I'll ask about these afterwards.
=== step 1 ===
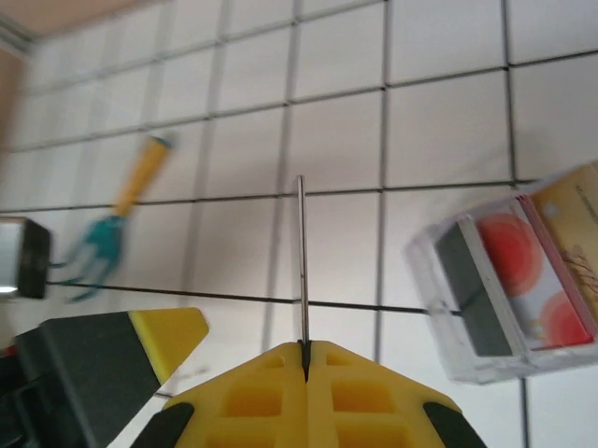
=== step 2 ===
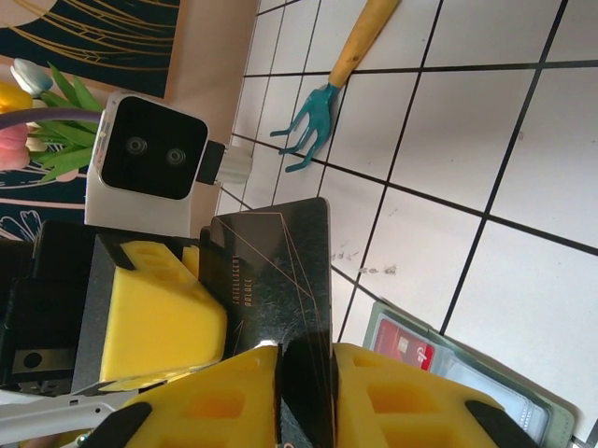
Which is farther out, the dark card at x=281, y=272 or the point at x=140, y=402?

The dark card at x=281, y=272.

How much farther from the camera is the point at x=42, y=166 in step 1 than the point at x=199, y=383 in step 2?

46 cm.

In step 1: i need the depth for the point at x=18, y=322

47 cm.

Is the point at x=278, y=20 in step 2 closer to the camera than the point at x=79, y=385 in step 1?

No.

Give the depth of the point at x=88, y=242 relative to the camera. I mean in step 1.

45 cm.

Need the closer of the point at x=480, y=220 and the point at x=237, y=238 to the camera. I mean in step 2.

The point at x=237, y=238.

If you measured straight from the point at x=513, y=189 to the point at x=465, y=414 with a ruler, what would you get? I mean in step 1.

17 cm.

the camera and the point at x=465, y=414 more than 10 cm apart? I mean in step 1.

Yes.

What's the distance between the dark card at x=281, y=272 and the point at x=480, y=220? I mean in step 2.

21 cm.

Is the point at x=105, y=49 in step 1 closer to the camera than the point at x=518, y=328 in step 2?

No.

